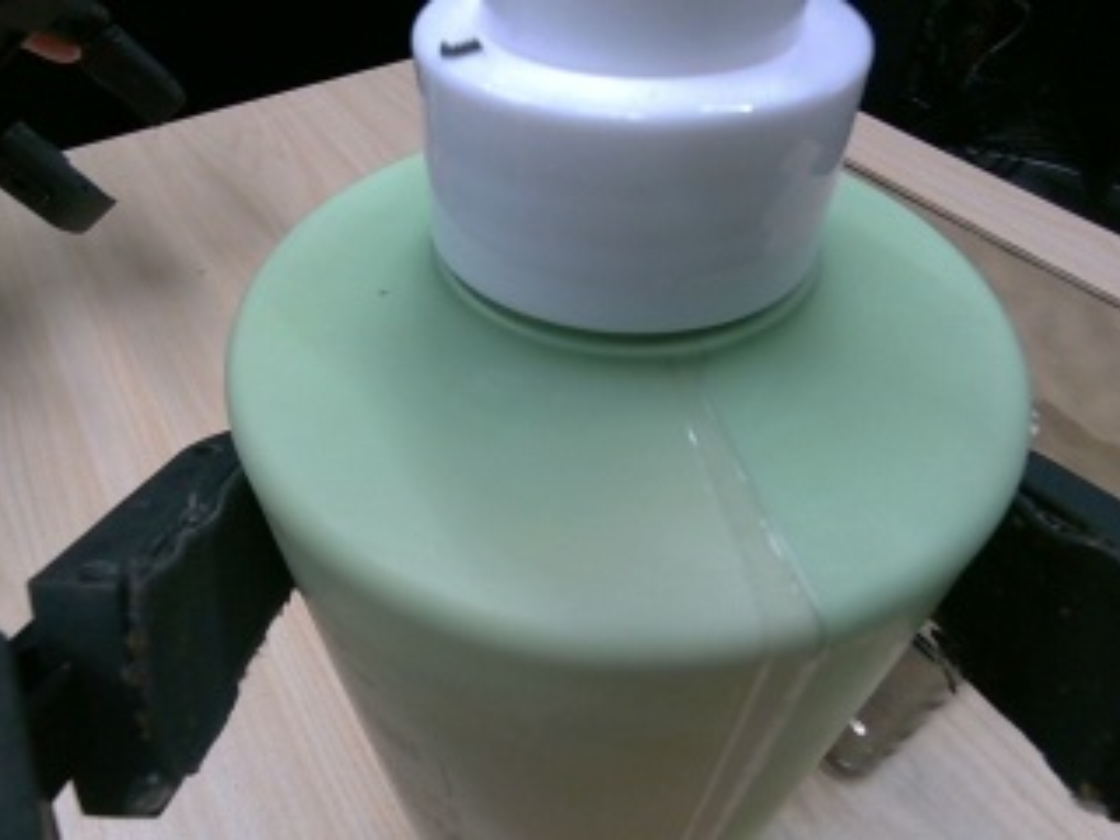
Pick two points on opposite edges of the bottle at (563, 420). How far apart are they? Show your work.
True span ≈ 7.1 cm
Edge pixels: (232, 420), (1027, 420)
Span in pixels = 1027 − 232 = 795 px
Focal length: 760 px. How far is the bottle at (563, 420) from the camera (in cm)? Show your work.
Depth = focal length × true span ÷ span in pixels = 760 × 7.1 ÷ 795 = 6.8 cm
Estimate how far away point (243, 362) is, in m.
0.071
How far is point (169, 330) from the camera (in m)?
0.357
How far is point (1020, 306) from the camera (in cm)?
27.1
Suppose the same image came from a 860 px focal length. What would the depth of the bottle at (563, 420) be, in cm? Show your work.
Depth = focal length × true span ÷ span in pixels = 860 × 7.1 ÷ 795 = 7.7 cm
